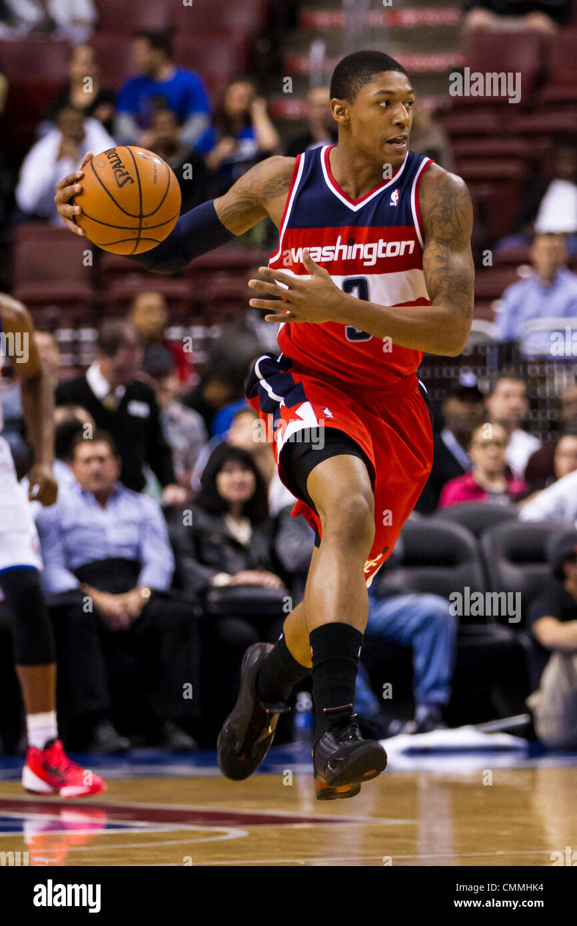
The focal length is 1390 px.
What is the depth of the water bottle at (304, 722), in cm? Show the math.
Opposite edges: (305, 691), (302, 745)
Actual span ≈ 32.4 cm
Apparent span = sqrt((305 - 302)^2 + (745 - 691)^2) = 54 px
Depth = focal length * actual span / apparent span = 1390 * 32.4 / 54 = 834.0 cm
